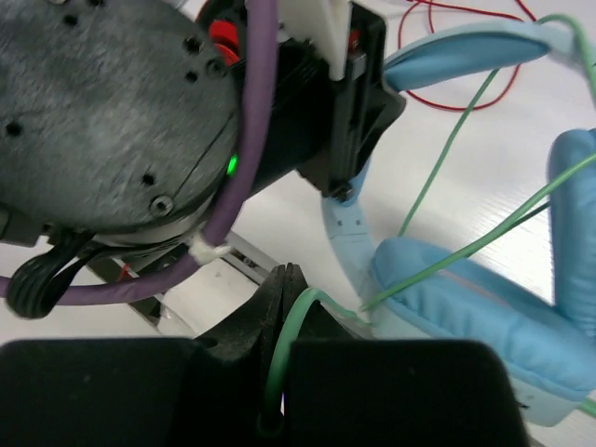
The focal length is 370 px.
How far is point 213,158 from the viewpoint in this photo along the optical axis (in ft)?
0.28

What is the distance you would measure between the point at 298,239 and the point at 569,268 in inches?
11.53

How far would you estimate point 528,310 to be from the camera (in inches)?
7.30

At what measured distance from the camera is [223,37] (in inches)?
18.68

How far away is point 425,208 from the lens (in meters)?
0.40

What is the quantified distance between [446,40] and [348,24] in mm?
87

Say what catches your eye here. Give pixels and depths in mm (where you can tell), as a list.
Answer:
- ear cup (465, 306): 189 mm
- pale green cable (440, 162)

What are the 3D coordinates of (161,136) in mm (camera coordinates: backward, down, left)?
(-81, -20, 31)

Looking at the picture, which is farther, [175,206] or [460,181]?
[460,181]

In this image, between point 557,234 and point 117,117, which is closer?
point 117,117

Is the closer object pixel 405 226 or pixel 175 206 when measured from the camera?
pixel 175 206

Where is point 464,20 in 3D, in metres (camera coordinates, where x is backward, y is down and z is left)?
(-0.460, -0.260, -0.208)

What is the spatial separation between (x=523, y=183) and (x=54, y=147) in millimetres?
418

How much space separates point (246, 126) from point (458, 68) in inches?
6.67

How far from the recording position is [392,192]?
422 mm

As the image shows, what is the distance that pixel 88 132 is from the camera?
0.249ft

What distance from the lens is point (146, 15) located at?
79mm

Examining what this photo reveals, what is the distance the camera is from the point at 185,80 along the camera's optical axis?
83 millimetres
